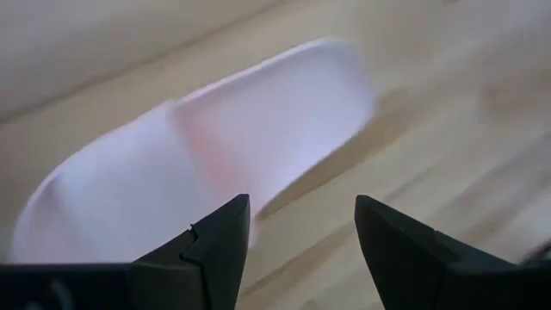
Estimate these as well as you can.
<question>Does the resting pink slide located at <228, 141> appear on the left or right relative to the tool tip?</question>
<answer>Relative to the end effector, the resting pink slide located at <228, 141> falls on the left.</answer>
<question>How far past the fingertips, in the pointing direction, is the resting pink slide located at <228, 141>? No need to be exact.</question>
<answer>The axial distance from the jaws to the resting pink slide located at <228, 141> is 8 centimetres.</answer>
